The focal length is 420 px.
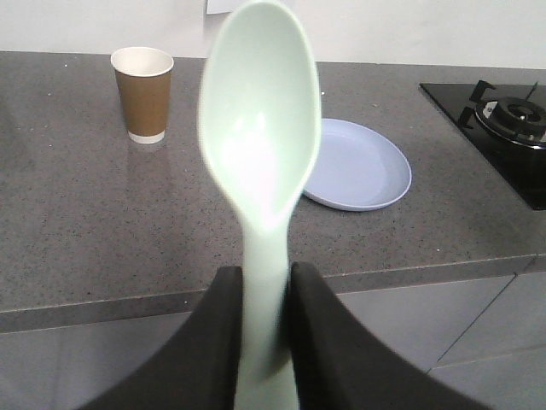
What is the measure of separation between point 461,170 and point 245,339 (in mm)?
740

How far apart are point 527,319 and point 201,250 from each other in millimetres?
675

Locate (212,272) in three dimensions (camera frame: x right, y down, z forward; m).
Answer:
(-0.064, 0.103, 0.522)

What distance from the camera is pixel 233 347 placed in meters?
0.087

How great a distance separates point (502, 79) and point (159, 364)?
121.8 cm

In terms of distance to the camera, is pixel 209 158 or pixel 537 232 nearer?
pixel 209 158

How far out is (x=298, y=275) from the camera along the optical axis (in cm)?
10.8

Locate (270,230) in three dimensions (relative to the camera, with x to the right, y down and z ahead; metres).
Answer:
(0.002, 0.011, 0.114)

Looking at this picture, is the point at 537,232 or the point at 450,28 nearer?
the point at 537,232

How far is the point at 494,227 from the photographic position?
0.658 m

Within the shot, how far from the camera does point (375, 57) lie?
3.374ft

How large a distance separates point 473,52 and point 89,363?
3.585ft

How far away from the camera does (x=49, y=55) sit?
84.4 centimetres

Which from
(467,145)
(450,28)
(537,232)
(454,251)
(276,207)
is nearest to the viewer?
(276,207)

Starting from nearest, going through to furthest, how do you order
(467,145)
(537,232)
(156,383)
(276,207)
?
(156,383) → (276,207) → (537,232) → (467,145)

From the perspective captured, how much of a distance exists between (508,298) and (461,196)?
0.666 ft

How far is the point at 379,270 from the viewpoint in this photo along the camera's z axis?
0.565 meters

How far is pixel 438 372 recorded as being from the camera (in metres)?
0.936

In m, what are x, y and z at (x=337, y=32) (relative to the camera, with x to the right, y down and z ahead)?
(0.168, -0.358, 0.960)

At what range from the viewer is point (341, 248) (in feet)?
1.912

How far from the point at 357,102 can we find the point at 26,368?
0.737m

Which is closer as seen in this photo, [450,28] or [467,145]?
[467,145]

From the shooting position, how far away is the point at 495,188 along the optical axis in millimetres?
732
